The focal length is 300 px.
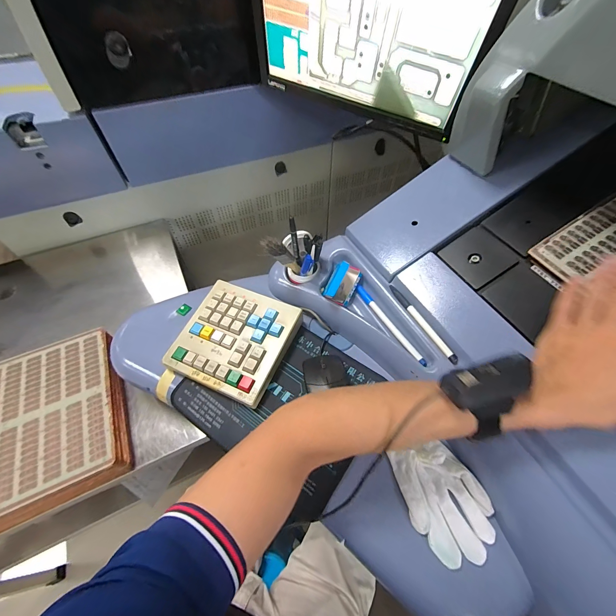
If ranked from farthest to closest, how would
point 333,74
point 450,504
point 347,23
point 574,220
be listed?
point 333,74 → point 347,23 → point 574,220 → point 450,504

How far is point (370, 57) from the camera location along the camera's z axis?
46.2cm

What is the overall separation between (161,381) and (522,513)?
18.90 inches

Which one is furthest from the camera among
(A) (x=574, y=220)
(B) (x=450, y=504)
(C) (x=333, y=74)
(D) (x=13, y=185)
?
(D) (x=13, y=185)

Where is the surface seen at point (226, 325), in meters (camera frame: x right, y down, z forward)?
(-0.124, 0.027, 0.449)

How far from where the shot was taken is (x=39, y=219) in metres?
0.670

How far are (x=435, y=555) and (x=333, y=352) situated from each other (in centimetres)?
25.8

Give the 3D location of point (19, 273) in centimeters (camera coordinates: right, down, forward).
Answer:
(-69.6, -8.3, 71.7)

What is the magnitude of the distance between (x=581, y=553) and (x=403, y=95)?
0.622 meters

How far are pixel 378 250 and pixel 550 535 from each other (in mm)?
385

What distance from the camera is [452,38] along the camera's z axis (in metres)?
0.401

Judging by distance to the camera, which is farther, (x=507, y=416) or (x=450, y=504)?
(x=450, y=504)

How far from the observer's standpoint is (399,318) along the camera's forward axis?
417 mm

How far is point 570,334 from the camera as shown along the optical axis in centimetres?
29.3

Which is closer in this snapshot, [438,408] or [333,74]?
[438,408]

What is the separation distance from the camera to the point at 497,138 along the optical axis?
388mm

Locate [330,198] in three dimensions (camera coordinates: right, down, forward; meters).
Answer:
(0.077, -0.367, 0.995)

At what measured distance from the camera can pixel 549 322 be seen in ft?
1.045

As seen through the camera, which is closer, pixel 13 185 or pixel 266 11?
pixel 266 11

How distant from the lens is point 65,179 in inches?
23.83

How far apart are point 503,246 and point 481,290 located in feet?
0.230

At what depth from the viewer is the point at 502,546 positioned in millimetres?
320

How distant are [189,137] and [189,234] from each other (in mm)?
293
